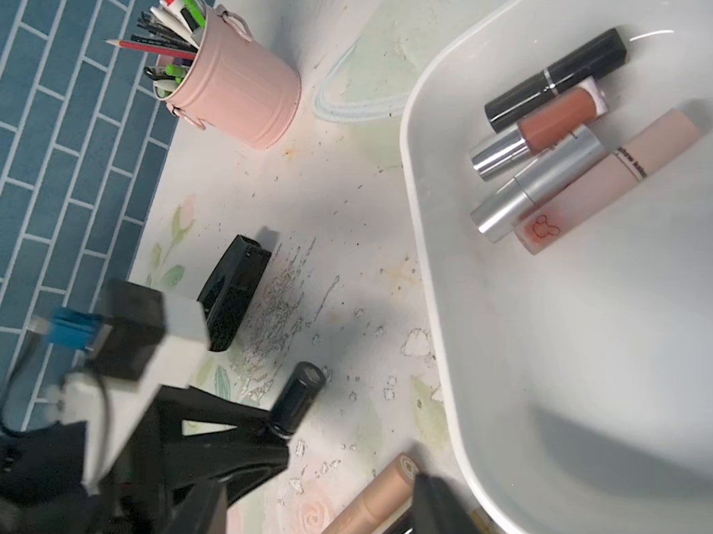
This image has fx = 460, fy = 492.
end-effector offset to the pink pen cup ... left by 3 inches / up by 0 inches / forward by 15 inches
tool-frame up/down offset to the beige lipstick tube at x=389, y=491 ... down by 7 inches
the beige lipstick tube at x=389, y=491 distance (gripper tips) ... 8 inches
